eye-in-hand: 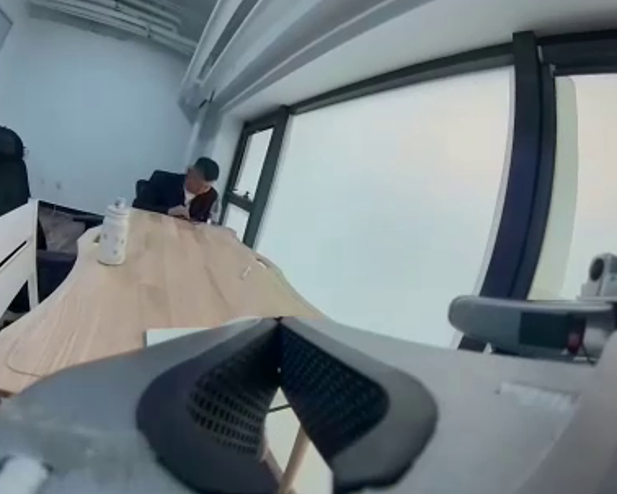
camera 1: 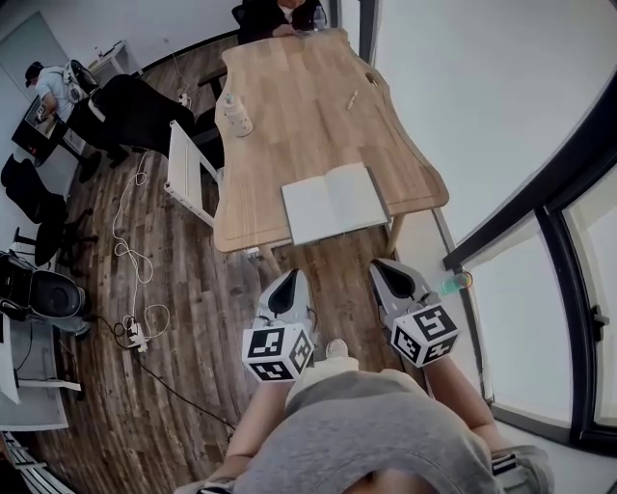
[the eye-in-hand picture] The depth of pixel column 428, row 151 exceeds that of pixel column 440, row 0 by 44 cm.
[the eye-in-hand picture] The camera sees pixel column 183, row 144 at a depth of 298 cm.
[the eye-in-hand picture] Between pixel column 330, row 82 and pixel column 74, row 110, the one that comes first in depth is pixel column 330, row 82.
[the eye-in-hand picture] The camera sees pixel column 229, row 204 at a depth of 257 cm.
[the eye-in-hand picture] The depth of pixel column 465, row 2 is 46 cm.
